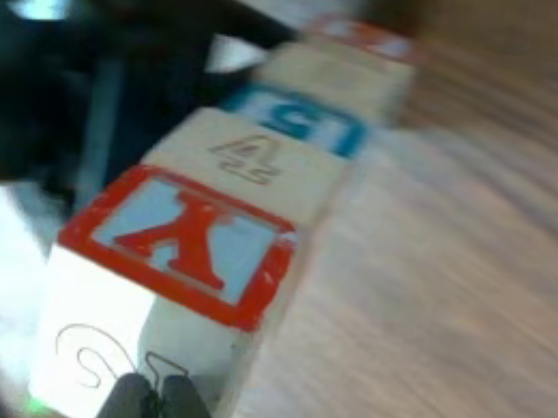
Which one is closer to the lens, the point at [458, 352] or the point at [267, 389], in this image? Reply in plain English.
The point at [458, 352] is nearer the lens.
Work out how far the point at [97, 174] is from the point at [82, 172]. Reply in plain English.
They're about 0.5 centimeters apart.
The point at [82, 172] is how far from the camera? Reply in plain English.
I'd estimate 14.3 centimeters.
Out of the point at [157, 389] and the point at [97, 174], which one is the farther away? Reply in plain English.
It would be the point at [97, 174].
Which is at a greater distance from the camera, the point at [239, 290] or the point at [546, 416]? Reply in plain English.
It's the point at [546, 416].
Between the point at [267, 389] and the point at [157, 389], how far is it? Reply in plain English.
Around 18.9 centimeters, point to point.
